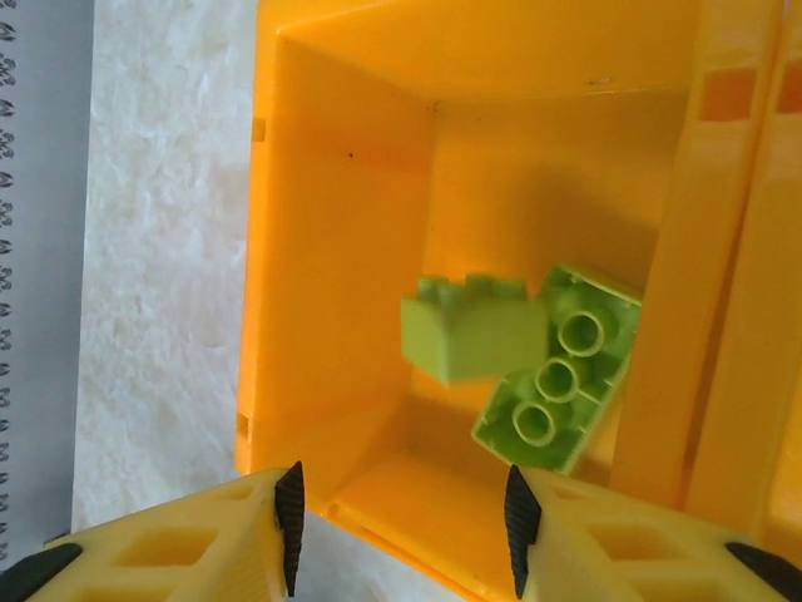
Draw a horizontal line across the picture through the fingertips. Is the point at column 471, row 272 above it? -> yes
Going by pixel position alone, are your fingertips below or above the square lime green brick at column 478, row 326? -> below
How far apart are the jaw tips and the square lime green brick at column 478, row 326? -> 51 mm
